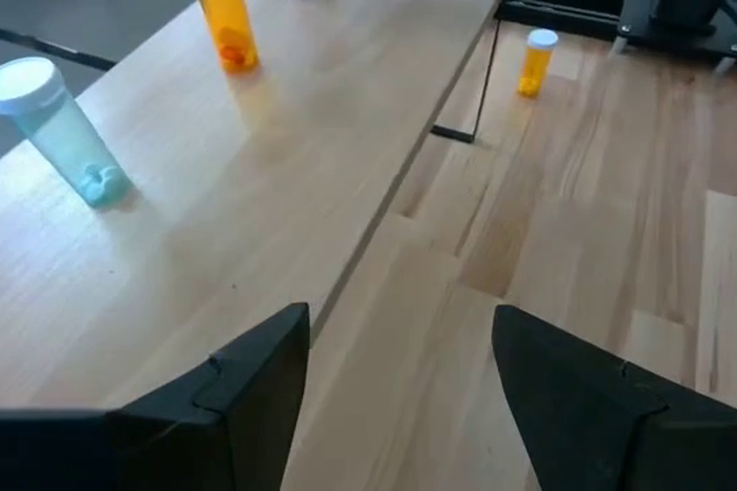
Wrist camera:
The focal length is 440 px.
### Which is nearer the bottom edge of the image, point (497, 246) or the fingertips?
the fingertips

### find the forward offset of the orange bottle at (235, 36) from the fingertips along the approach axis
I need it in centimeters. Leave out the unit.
17.7

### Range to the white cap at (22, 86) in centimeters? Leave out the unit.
16.2

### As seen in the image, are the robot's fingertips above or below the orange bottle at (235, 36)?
below

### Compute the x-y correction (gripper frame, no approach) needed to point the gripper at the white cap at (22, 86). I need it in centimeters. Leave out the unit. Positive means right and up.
[-13.9, +5.7]

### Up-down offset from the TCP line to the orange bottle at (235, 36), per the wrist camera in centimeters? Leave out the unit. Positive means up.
+8.4

